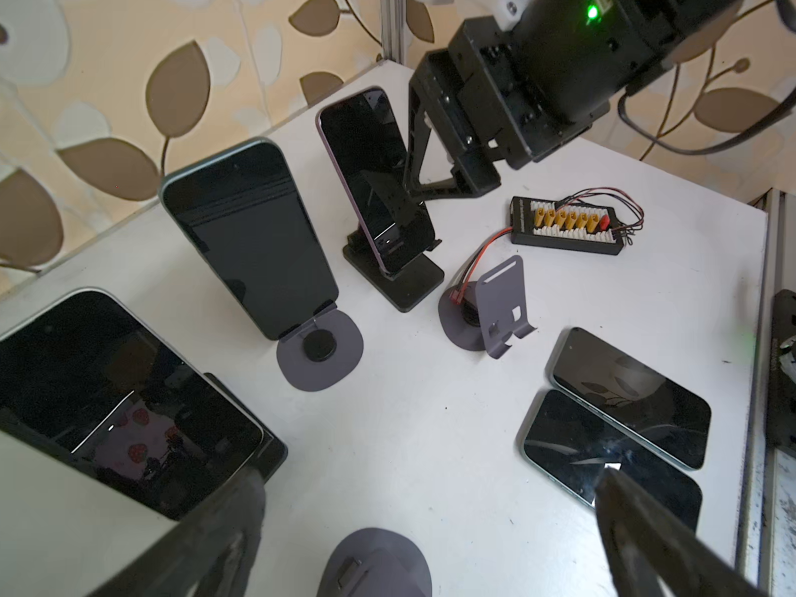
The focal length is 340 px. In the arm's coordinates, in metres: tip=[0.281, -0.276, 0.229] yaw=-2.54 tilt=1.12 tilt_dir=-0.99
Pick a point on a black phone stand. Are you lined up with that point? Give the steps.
Black phone stand: pixel (409, 287)
Spot straight below the gripper: (419, 542)
Gap right in the picture ≈ -0.014 m
Gap up in the picture ≈ 0.223 m
Picture right, in the arm's axes = (cos(yaw), sin(yaw)) = (cos(-2.54), sin(-2.54)) = (-0.824, -0.566)
Picture up, in the arm's axes = (-sin(yaw), cos(yaw)) = (0.566, -0.824)
Move = gap right × picture right + gap up × picture up = -0.014 × (-0.824, -0.566) + 0.223 × (0.566, -0.824) = (0.138, -0.176) m
Target = tip + move = (0.281, -0.276) + (0.138, -0.176) = (0.419, -0.452) m
Distance to move = √(0.138² + (-0.176)²) = 0.224 m
Lined up (within 0.02 m)? 0.224 ≥ 0.02, so no
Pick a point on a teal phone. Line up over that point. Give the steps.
Teal phone: pixel (249, 236)
Spot straight below the gripper: (419, 542)
Gap right in the picture ≈ -0.117 m
Gap up in the picture ≈ 0.149 m
Picture right, in the arm's axes = (cos(yaw), sin(yaw)) = (cos(-2.54), sin(-2.54)) = (-0.824, -0.566)
Picture up, in the arm's axes = (-sin(yaw), cos(yaw)) = (0.566, -0.824)
Move = gap right × picture right + gap up × picture up = -0.117 × (-0.824, -0.566) + 0.149 × (0.566, -0.824) = (0.181, -0.057) m
Target = tip + move = (0.281, -0.276) + (0.181, -0.057) = (0.462, -0.333) m
Distance to move = √(0.181² + (-0.057)²) = 0.190 m
Lined up already (within 0.02 m)? 0.190 ≥ 0.02, so no
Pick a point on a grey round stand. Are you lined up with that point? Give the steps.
Grey round stand: pixel (319, 352)
Spot straight below the gripper: (419, 542)
Gap right in the picture ≈ -0.102 m
Gap up in the picture ≈ 0.146 m
Picture right, in the arm's axes = (cos(yaw), sin(yaw)) = (cos(-2.54), sin(-2.54)) = (-0.824, -0.566)
Picture up, in the arm's axes = (-sin(yaw), cos(yaw)) = (0.566, -0.824)
Move = gap right × picture right + gap up × picture up = -0.102 × (-0.824, -0.566) + 0.146 × (0.566, -0.824) = (0.167, -0.063) m
Target = tip + move = (0.281, -0.276) + (0.167, -0.063) = (0.448, -0.339) m
Distance to move = √(0.167² + (-0.063)²) = 0.178 m
Lined up (within 0.02 m)? 0.178 ≥ 0.02, so no
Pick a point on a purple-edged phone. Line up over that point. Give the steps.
Purple-edged phone: pixel (363, 168)
Spot straight below the gripper: (419, 542)
Gap right in the picture ≈ -0.053 m
Gap up in the picture ≈ 0.244 m
Picture right, in the arm's axes = (cos(yaw), sin(yaw)) = (cos(-2.54), sin(-2.54)) = (-0.824, -0.566)
Picture up, in the arm's axes = (-sin(yaw), cos(yaw)) = (0.566, -0.824)
Move = gap right × picture right + gap up × picture up = -0.053 × (-0.824, -0.566) + 0.244 × (0.566, -0.824) = (0.182, -0.171) m
Target = tip + move = (0.281, -0.276) + (0.182, -0.171) = (0.463, -0.447) m
Distance to move = √(0.182² + (-0.171)²) = 0.250 m
Lined up already (within 0.02 m)? 0.250 ≥ 0.02, so no
